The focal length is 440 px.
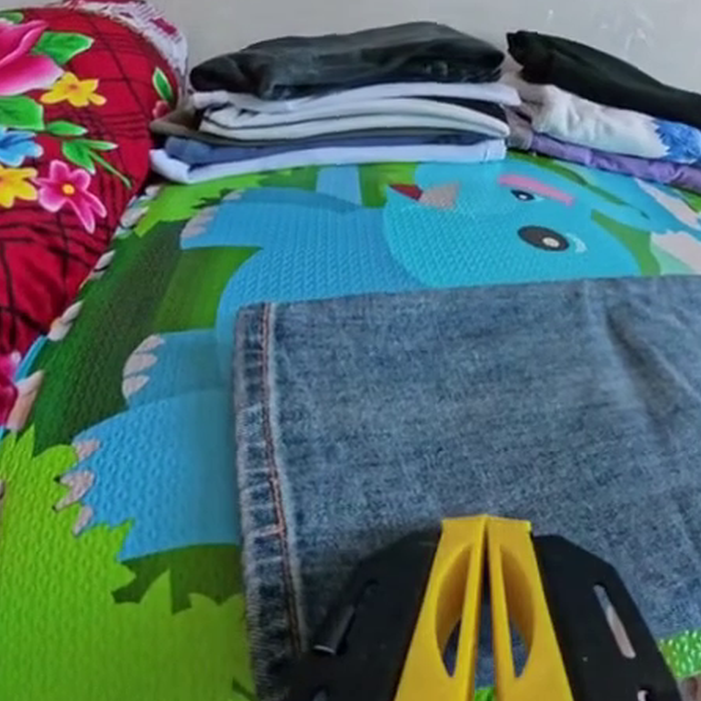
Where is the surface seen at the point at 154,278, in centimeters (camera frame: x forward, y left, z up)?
(40.2, 17.6, 7.2)

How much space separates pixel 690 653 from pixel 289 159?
0.666 metres

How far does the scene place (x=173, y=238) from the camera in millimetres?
464

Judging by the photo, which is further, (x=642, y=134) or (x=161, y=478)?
(x=642, y=134)

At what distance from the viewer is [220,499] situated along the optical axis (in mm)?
231

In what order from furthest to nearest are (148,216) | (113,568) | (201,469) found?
(148,216)
(201,469)
(113,568)

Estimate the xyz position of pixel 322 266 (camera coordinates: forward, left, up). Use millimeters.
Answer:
(406, 26, 74)

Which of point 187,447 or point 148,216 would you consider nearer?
point 187,447

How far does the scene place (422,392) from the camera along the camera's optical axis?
0.844 ft

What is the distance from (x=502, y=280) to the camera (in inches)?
15.34

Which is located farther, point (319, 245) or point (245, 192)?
point (245, 192)

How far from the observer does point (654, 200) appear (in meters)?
0.615

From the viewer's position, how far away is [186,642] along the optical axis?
6.94 inches

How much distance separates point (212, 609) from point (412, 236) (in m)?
0.372

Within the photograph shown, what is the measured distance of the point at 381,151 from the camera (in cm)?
61.0

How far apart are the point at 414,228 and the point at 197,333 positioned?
0.794ft

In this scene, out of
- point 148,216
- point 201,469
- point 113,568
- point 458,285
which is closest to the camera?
point 113,568

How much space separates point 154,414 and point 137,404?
1.7cm

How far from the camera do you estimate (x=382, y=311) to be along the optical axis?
0.304 metres

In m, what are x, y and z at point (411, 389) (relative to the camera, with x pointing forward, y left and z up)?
(0.260, -0.035, -0.022)

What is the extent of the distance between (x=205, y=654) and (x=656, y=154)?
34.61 inches

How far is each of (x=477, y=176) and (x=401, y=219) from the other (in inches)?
7.18

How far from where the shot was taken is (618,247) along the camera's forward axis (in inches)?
18.08
